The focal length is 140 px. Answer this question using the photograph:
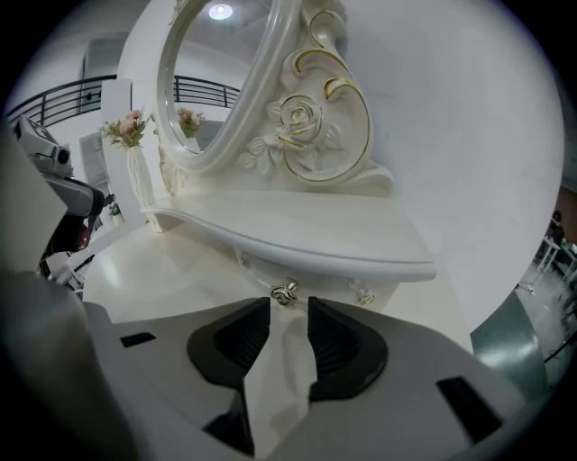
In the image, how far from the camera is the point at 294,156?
0.17m

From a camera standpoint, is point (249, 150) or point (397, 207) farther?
point (249, 150)

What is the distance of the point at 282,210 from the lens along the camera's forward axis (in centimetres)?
14.3

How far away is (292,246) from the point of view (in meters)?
0.08

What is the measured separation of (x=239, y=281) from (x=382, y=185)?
0.23 m

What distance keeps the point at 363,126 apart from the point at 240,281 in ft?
0.82

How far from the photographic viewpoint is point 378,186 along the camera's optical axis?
0.15 metres

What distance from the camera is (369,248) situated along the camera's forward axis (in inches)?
2.83

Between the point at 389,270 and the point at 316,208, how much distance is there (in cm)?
9.8

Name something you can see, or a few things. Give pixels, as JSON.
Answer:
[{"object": "silver knob", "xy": [284, 293]}]

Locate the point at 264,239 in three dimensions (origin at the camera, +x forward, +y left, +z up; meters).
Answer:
(0.090, 0.017, -0.007)

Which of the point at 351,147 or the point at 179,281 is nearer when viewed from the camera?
the point at 351,147

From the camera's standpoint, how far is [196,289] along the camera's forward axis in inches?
6.70

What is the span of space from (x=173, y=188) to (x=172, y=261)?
1.072 ft

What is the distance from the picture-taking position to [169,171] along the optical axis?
0.35 m

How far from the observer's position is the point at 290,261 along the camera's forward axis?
8.0 cm

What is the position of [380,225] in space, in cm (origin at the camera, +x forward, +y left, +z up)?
(9.6, -7.3, 0.4)

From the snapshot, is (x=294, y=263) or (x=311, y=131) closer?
(x=294, y=263)
